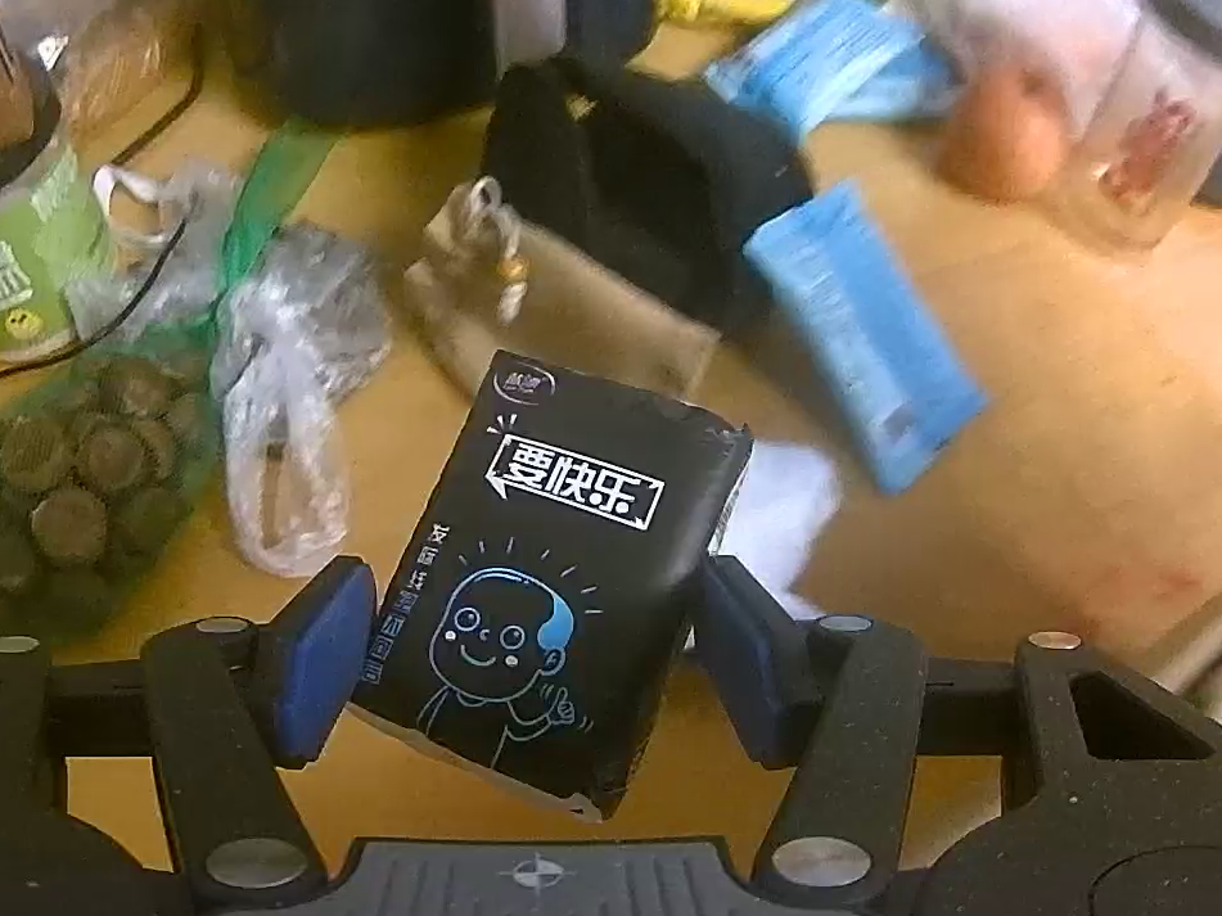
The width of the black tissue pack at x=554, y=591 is 5 centimetres.
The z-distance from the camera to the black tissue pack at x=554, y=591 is 14 centimetres.
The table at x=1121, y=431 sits 40 centimetres from the camera.
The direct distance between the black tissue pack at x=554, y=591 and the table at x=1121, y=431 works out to 38 centimetres.
